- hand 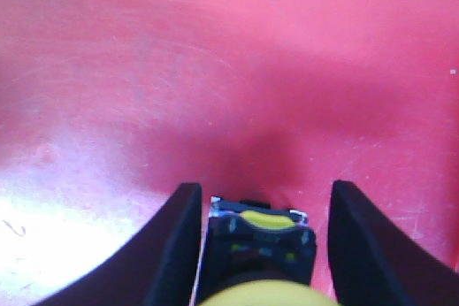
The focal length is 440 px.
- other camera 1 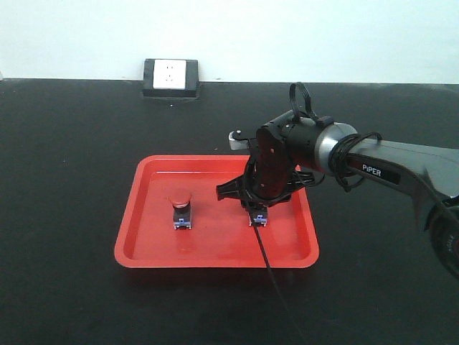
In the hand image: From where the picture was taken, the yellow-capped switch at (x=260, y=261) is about 10.5 cm away.
